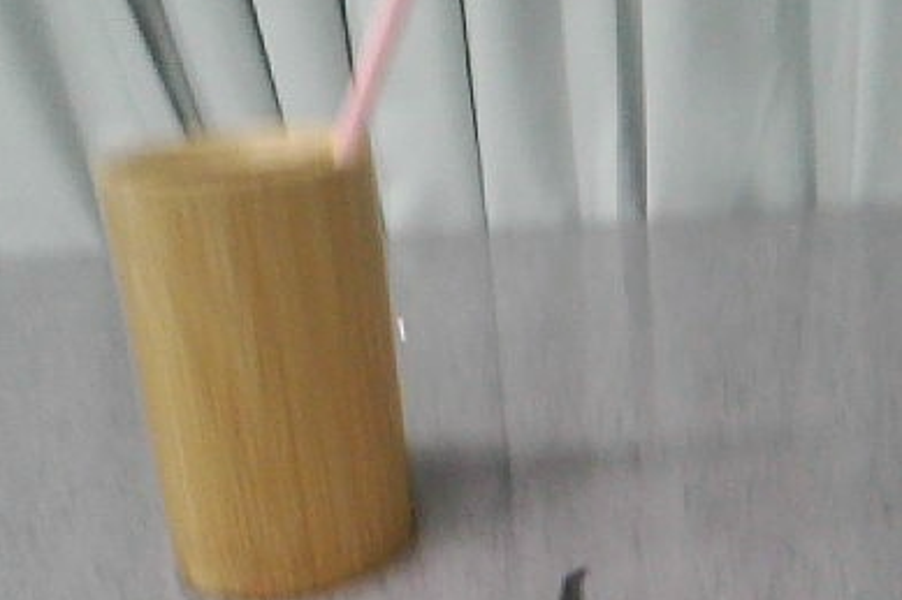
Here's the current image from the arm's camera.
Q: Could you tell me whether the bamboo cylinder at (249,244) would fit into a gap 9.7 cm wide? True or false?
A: true
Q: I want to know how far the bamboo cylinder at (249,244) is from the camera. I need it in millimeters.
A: 318
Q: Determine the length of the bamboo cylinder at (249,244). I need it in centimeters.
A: 15.1
